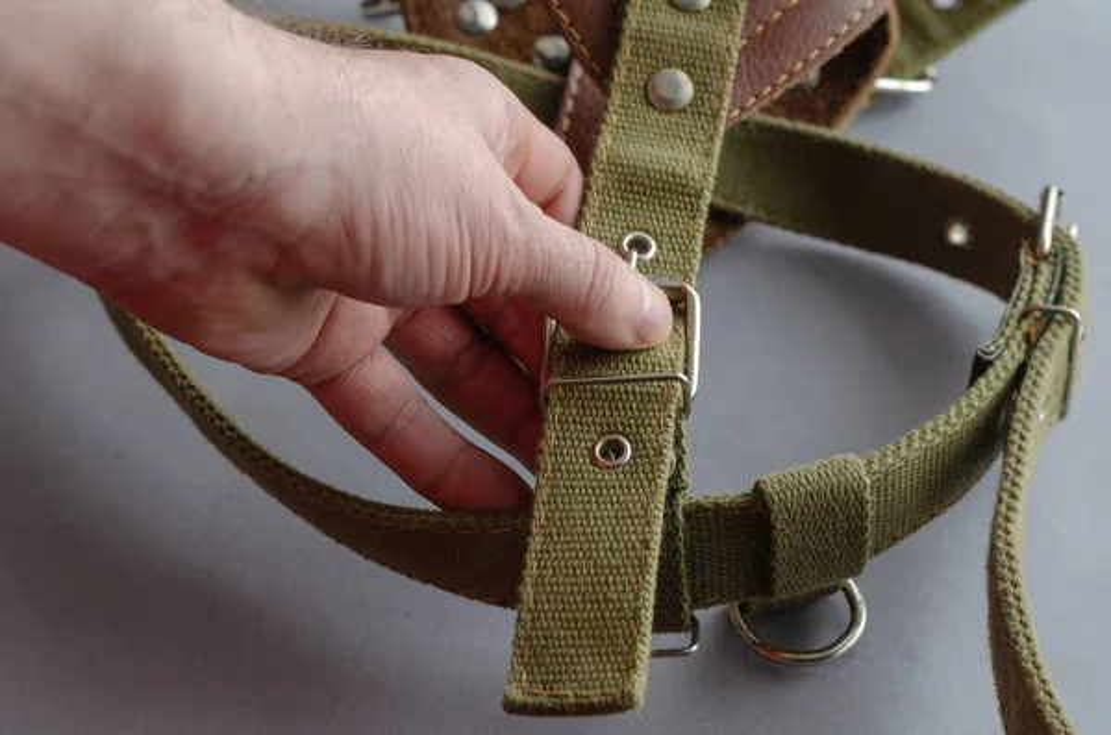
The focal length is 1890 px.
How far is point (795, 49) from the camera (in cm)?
52.9
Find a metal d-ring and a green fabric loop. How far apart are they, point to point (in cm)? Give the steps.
Metal d-ring: pixel (804, 654), depth ≈ 46.5 cm
Green fabric loop: pixel (817, 524), depth ≈ 43.9 cm
Difference in the image plane ≈ 3.4 cm
Depth difference = 46.5 − 43.9 = 2.6 cm
Distance = √(difference in the image plane² + depth difference²) = √(3.4² + 2.6²) = 4.3 cm
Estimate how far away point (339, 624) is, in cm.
47.5
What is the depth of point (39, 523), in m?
0.50
